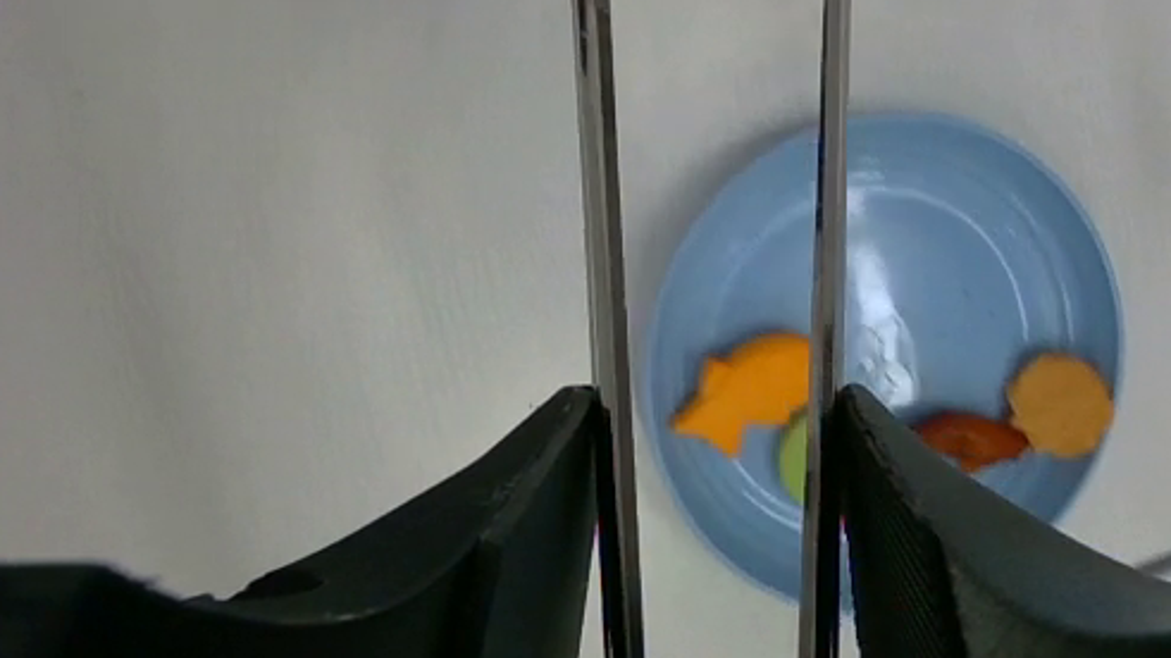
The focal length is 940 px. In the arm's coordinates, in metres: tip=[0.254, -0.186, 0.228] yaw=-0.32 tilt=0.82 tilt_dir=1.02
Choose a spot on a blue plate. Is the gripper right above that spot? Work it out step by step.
Blue plate: pixel (976, 263)
Where the gripper would land: (588, 294)
Error right in the picture ≈ 0.159 m
Error up in the picture ≈ 0.009 m
Picture right, in the arm's axes = (cos(yaw), sin(yaw)) = (cos(-0.32), sin(-0.32)) = (0.949, -0.315)
Picture up, in the arm's axes = (-sin(yaw), cos(yaw)) = (0.315, 0.949)
Move = error right × picture right + error up × picture up = 0.159 × (0.949, -0.315) + 0.009 × (0.315, 0.949) = (0.154, -0.042) m
Goal = tip + move = (0.254, -0.186) + (0.154, -0.042) = (0.408, -0.228) m
Distance to move = √(0.154² + (-0.042)²) = 0.160 m
Lined up (within 0.02 m)? 0.160 ≥ 0.02, so no
